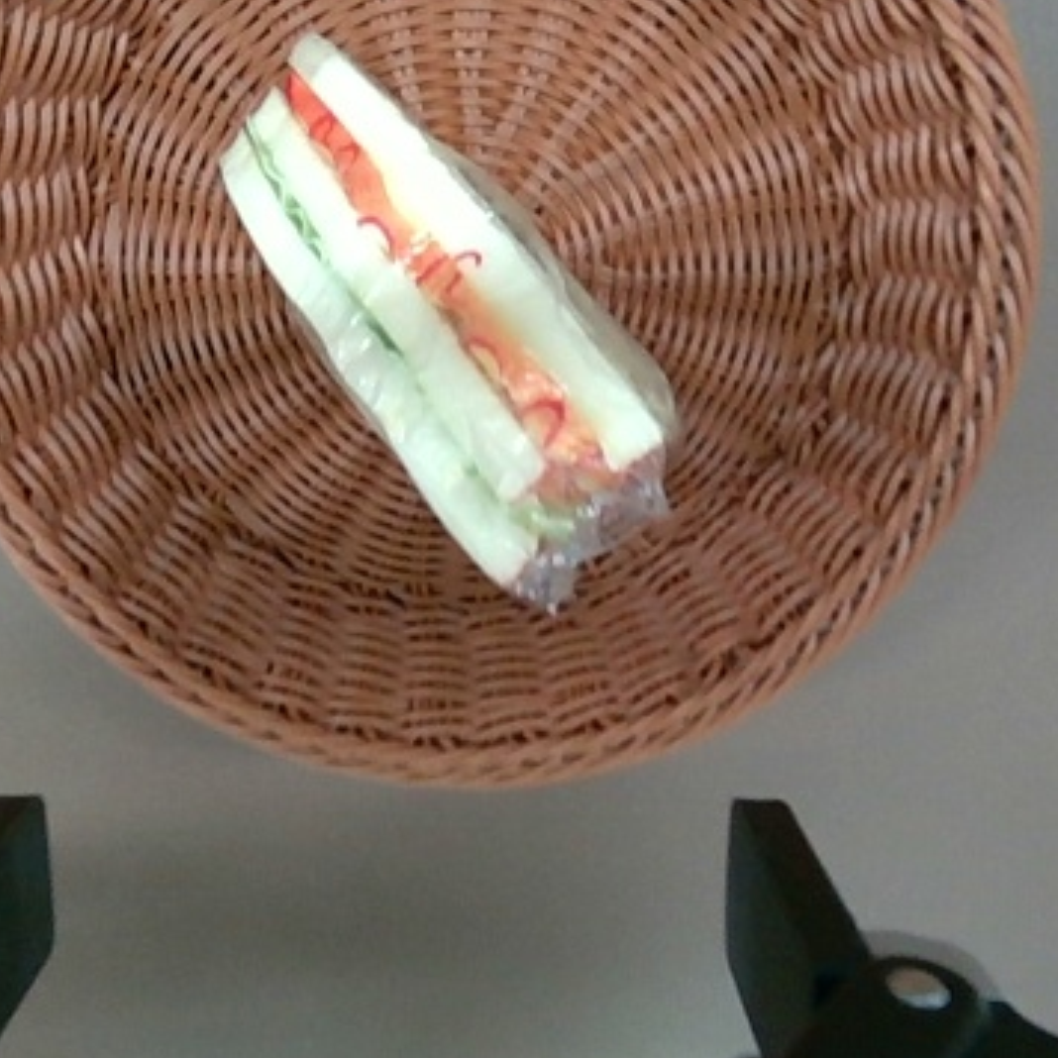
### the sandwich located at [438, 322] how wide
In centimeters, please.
6 centimeters

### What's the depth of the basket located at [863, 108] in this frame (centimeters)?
31 centimeters

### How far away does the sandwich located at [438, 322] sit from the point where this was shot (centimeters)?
25 centimeters

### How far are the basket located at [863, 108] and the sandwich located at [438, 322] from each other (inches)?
6 inches

